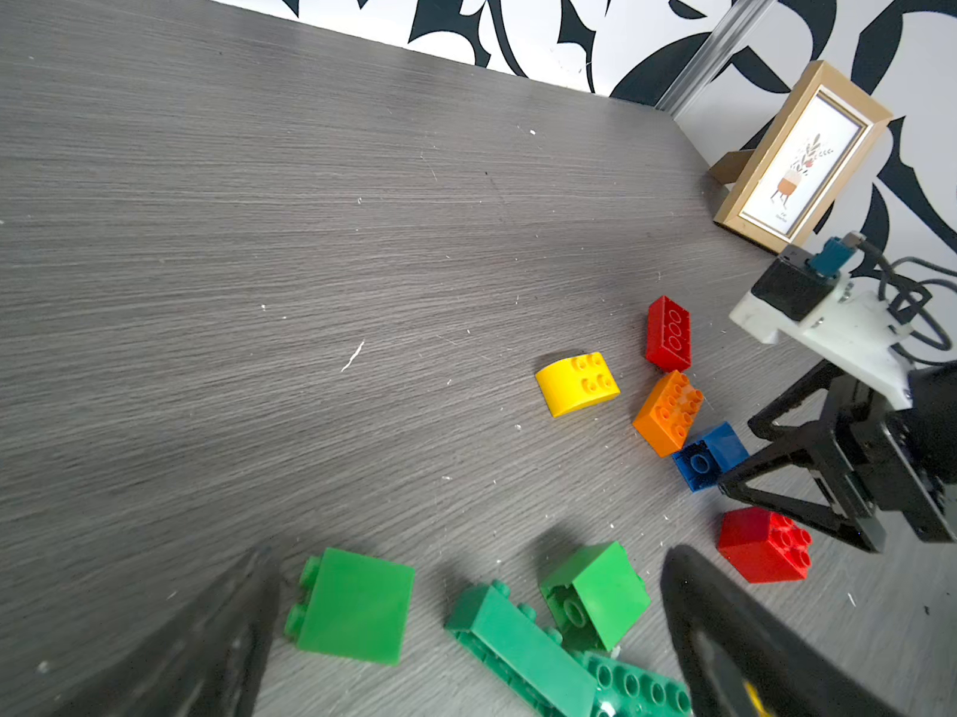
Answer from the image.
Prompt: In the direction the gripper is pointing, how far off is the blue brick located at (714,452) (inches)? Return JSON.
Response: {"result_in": 6.2}

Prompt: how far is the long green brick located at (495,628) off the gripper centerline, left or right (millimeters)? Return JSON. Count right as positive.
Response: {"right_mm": 14}

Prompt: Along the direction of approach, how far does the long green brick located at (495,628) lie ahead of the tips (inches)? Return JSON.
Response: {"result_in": 1.6}

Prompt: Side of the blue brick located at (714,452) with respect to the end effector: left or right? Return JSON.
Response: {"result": "right"}

